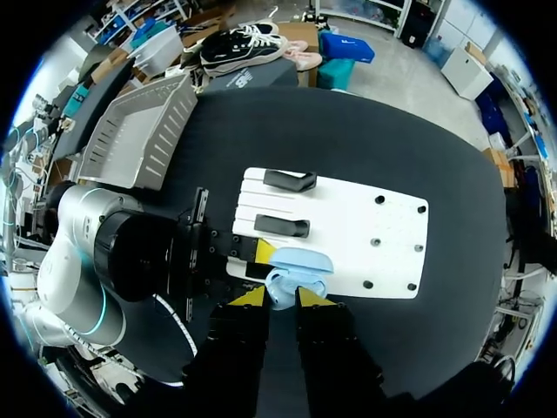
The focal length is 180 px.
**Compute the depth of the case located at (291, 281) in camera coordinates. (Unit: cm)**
13.2 cm.

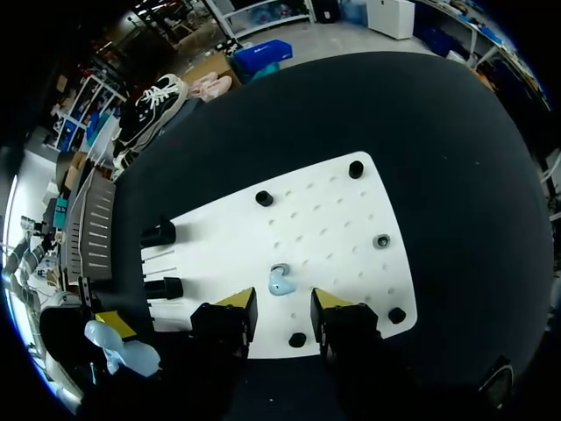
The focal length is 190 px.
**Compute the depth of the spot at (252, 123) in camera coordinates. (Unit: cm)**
19.6 cm.

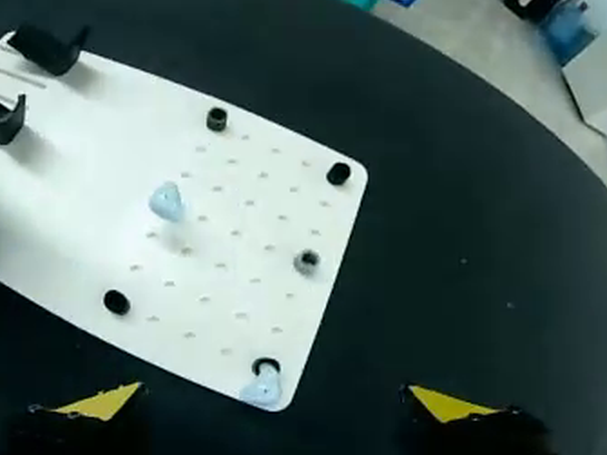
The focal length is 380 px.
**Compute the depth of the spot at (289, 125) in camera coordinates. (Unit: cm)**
24.8 cm.

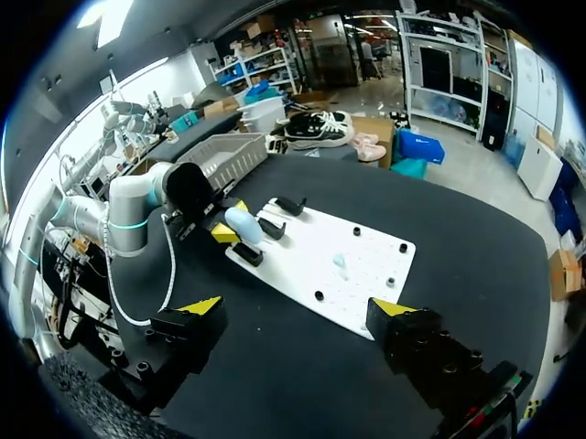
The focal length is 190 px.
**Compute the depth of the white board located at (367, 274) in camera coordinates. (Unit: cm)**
25.7 cm.

